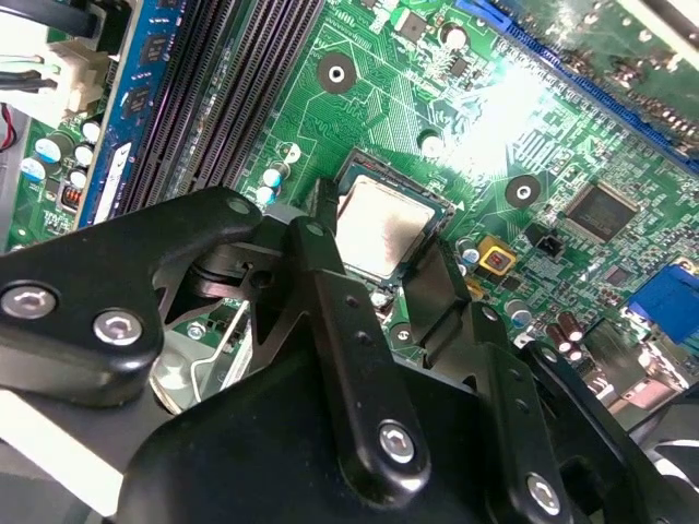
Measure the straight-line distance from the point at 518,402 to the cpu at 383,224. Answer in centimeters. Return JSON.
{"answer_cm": 8.0}
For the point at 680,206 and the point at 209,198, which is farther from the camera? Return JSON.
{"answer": "point at 680,206"}
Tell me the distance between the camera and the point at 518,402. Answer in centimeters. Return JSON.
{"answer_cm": 8.7}
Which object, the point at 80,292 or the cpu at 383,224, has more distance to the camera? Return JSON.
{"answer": "cpu at 383,224"}
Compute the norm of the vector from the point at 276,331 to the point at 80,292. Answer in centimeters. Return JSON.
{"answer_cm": 4.5}
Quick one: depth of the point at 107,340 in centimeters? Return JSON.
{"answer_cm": 6.1}
